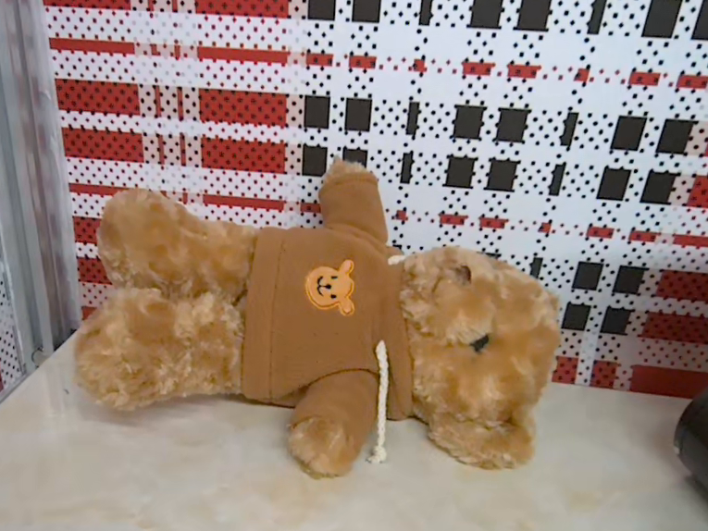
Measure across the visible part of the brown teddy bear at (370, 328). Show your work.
Real size ≈ 28.1 cm
Opposite edges: (102, 260), (549, 374)
Size in pixels = √((549 − 102)² + (374 − 260)²) = 461 px
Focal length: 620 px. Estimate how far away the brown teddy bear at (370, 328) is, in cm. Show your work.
Distance from the camera = focal length × real size ÷ size in pixels = 620 × 28.1 ÷ 461 = 37.8 cm
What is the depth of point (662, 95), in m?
0.42
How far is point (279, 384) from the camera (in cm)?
39.0
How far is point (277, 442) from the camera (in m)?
0.39
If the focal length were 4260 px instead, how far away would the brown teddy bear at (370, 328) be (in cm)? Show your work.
Distance from the camera = focal length × real size ÷ size in pixels = 4260 × 28.1 ÷ 461 = 259.7 cm
